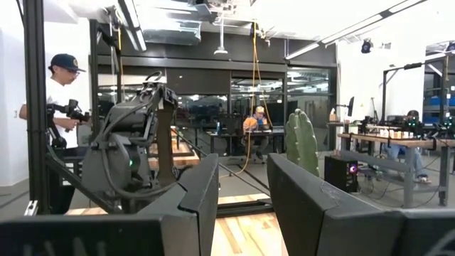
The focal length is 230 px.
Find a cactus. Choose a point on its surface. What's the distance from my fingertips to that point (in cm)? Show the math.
Where the fingertips would meet: at (248, 165), depth ~ 10.9 cm
Cactus: at (301, 139), depth ~ 47.3 cm
Forward = object depth - fingertip depth = 47.3 - 10.9 = 36.4 cm
Right of the fingertips ~ 14.3 cm
Down from the fingertips ~ 0.8 cm
Distance = sqrt(forward**2 + right**2 + down**2) = sqrt(36.4**2 + 14.3**2 + 0.8**2) = 39.1 cm
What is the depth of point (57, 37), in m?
3.96
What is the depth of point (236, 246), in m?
0.60
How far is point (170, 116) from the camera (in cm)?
64.6
